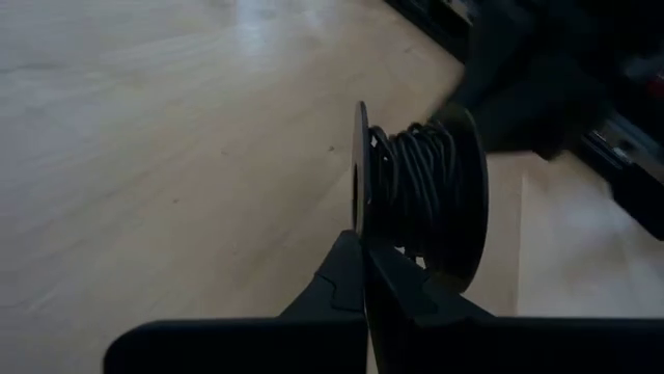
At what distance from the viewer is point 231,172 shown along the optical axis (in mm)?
159

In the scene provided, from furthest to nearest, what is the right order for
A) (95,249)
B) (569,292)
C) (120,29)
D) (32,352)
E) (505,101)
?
(569,292), (120,29), (505,101), (95,249), (32,352)

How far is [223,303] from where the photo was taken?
12.1 cm

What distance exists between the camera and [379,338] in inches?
3.31

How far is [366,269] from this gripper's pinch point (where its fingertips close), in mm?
24

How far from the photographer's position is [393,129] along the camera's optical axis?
26.1cm

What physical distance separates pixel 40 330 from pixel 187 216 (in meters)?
0.055

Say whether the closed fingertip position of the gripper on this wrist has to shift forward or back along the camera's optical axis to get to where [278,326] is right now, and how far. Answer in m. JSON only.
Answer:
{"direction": "back", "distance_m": 0.074}

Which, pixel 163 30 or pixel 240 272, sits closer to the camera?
pixel 240 272

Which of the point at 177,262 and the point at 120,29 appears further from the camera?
the point at 120,29

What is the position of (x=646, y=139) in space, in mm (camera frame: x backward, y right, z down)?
(-148, 139, -22)

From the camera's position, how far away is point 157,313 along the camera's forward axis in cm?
10.9

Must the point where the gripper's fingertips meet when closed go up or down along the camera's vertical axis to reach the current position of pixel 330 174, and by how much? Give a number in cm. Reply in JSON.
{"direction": "up", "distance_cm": 2.8}

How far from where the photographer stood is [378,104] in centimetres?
27.4

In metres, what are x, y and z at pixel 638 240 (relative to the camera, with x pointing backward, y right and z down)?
(-0.378, 0.346, 0.058)

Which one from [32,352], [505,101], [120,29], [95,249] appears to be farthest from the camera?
[120,29]

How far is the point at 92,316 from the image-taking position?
0.100 meters

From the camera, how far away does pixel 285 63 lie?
24.3 cm

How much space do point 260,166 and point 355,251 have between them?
9.7 centimetres

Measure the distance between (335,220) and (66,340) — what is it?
11.3 cm

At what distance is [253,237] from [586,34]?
0.169 m

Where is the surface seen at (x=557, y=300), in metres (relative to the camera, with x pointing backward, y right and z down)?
(-0.226, 0.152, 0.075)

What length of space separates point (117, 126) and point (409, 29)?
411mm

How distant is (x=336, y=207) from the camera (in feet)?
0.585

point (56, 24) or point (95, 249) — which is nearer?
point (95, 249)

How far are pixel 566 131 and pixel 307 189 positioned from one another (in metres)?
0.127

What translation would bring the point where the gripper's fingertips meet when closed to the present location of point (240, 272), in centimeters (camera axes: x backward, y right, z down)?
(-2.1, -4.7, 1.3)
